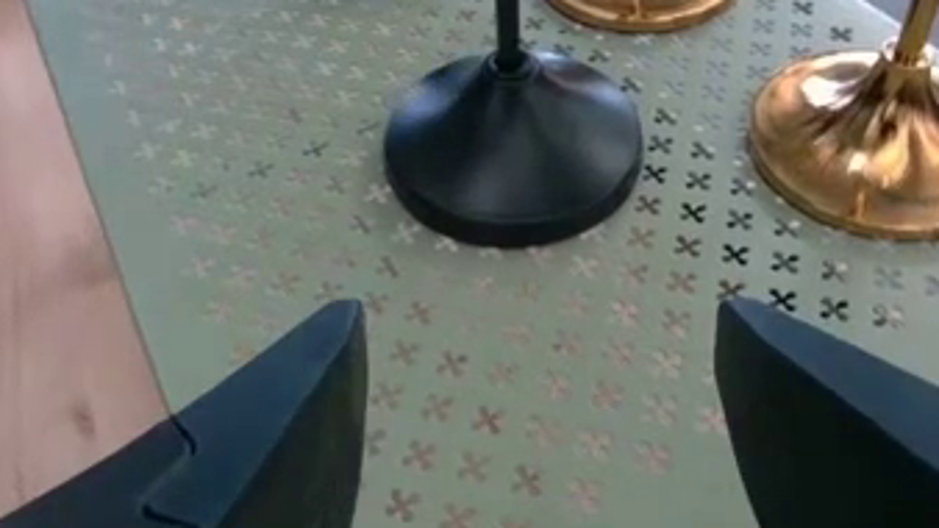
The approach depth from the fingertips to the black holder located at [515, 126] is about 4.6 inches.
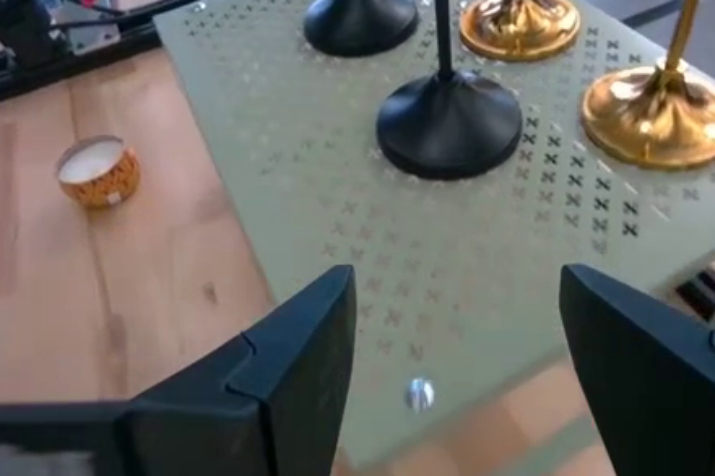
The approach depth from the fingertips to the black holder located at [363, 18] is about 8.6 inches.
